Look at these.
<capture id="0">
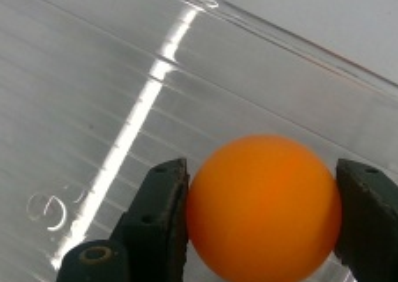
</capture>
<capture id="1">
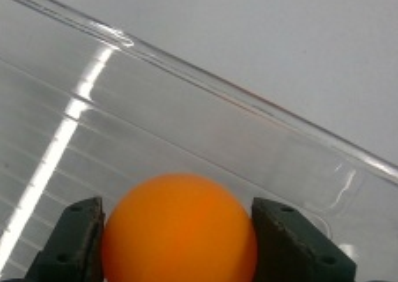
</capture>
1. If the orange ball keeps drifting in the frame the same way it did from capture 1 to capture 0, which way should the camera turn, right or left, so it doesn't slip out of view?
right
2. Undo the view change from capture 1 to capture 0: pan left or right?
right
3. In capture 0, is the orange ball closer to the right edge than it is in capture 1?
yes
